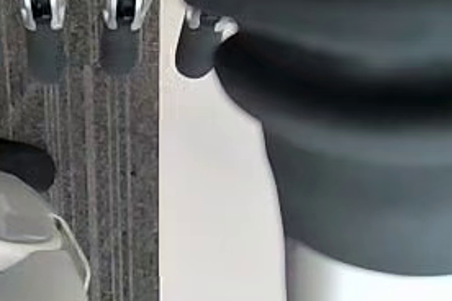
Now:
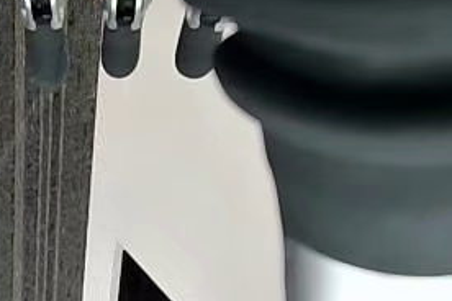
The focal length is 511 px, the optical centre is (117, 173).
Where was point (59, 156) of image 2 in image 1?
[130, 285]
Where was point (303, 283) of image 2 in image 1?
on the gripper
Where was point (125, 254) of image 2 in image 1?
out of view
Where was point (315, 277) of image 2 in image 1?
on the gripper
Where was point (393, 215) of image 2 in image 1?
on the gripper
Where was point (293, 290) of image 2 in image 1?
on the gripper
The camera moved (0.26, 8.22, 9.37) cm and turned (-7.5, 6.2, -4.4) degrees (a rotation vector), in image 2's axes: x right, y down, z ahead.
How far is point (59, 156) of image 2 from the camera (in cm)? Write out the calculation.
Same point in image 1: (130, 285)
Lens distortion: small
Without the rotation = (130, 285) rotated by (7.5, -6.2, 4.4) degrees = (69, 215)
Disparity in y = 215 - 156 = 59 px
Pixels from centre = 215 - 173 = 42 px
Depth = (focal length * move down - pixels from centre * move ahead) / disparity = (511 * 8.22 - 42 * 9.37) / 59 = (4200.42 - 393.54) / 59 = 3806.88 / 59 = 64.5 cm
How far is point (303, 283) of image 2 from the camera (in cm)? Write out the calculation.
Same point in image 1: it moves with the camera, so can't triangulate
Depth by eye: about 6.6 cm
